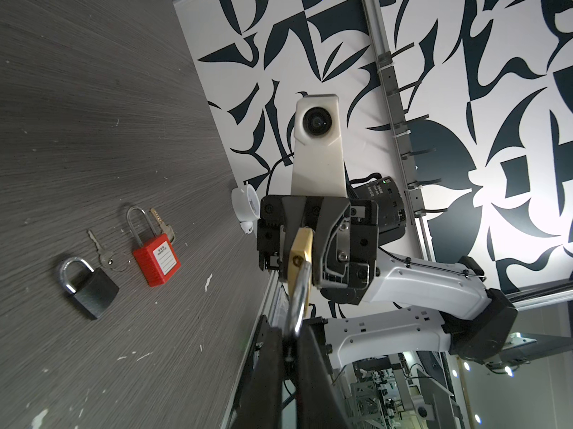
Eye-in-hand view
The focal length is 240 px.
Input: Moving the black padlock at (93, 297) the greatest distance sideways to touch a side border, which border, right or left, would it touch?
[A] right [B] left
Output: A
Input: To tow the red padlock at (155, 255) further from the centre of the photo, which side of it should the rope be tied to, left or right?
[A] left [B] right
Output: A
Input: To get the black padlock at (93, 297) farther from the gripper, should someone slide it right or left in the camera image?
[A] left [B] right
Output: A
